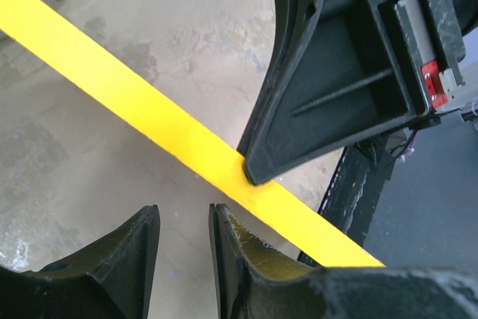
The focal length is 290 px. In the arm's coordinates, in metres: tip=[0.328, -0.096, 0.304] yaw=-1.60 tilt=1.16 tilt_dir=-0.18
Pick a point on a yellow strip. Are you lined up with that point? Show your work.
Yellow strip: at (25, 18)
Where the gripper would land if lowered straight down: (128, 236)
Gap right in the picture ≈ -0.076 m
Gap up in the picture ≈ 0.065 m
Picture right, in the arm's axes = (cos(yaw), sin(yaw)) = (cos(-1.60), sin(-1.60)) = (-0.029, -1.000)
Picture up, in the arm's axes = (-sin(yaw), cos(yaw)) = (1.000, -0.029)
Move = gap right · picture right + gap up · picture up = -0.076 · (-0.029, -1.000) + 0.065 · (1.000, -0.029) = (0.067, 0.074) m
Target = tip + move = (0.328, -0.096) + (0.067, 0.074) = (0.395, -0.022) m
Length of the move = √(0.067² + 0.074²) = 0.100 m
Lined up (within 0.02 m)? 0.100 ≥ 0.02, so no
